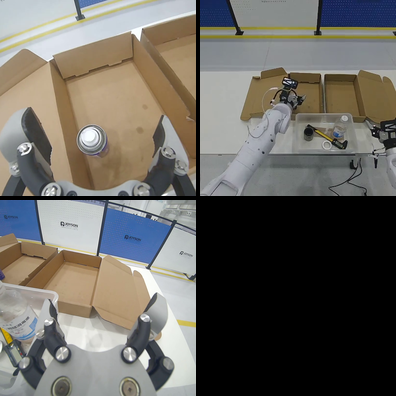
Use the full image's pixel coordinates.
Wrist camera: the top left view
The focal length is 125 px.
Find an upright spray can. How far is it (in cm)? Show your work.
Location: (92, 142)
Edge pixels: (76, 140), (107, 140)
Apparent span = 107 - 76 = 31 px
True span ≈ 4.3 cm
Depth = focal length · true span / apparent span = 125 · 4.3 / 31 = 17.3 cm
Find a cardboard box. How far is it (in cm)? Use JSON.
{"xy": [94, 71], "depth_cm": 34.6}
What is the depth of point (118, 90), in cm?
31.3
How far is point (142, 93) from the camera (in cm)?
30.0
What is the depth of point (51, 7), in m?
1.684
